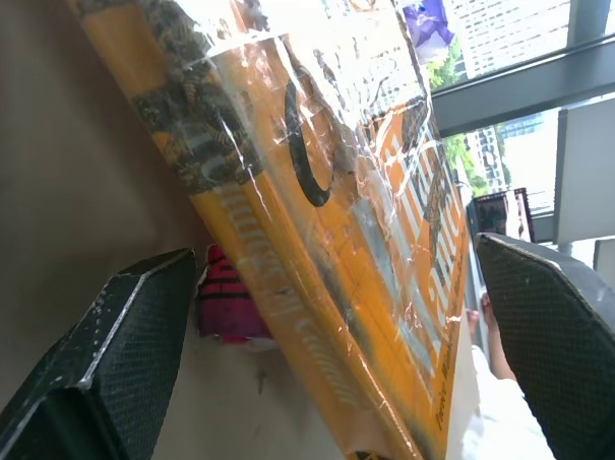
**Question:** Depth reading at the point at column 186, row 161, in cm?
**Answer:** approx. 7 centimeters

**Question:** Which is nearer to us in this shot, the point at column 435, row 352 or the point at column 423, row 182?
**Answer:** the point at column 435, row 352

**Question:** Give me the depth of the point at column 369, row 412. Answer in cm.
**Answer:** approx. 9 centimeters

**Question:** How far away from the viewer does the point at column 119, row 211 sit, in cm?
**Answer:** approx. 10 centimeters

